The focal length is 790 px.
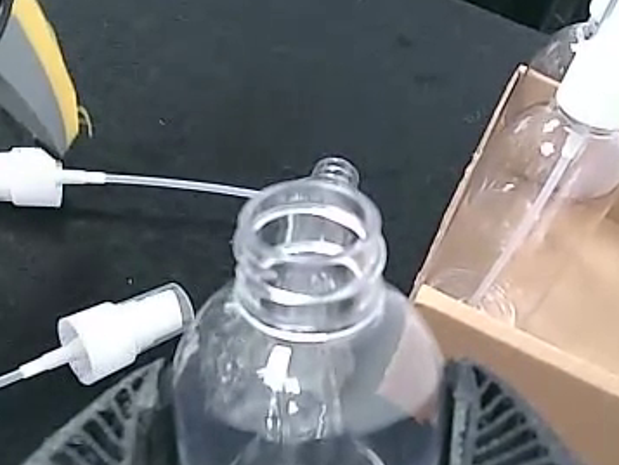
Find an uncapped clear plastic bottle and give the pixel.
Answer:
(307, 325)

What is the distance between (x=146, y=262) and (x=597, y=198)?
16.7 cm

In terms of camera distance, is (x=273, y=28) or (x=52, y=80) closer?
(x=52, y=80)

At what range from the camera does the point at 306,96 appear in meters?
0.394

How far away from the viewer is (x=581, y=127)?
0.239 metres

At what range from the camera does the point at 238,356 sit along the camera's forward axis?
109mm

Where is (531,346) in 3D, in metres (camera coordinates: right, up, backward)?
(0.067, -0.035, -0.240)

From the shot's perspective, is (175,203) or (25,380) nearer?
(25,380)

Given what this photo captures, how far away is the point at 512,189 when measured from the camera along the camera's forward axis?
265 mm

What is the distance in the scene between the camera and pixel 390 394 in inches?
4.30

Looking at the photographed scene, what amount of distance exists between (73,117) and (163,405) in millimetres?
170

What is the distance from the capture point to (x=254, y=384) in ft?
0.353

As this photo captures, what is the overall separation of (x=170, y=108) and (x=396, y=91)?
4.65 inches

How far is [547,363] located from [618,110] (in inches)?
3.04

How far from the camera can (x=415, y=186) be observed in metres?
0.367

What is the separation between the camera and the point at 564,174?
249 millimetres

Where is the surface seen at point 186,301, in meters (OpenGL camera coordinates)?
(-0.045, -0.025, -0.284)

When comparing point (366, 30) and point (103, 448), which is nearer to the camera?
point (103, 448)
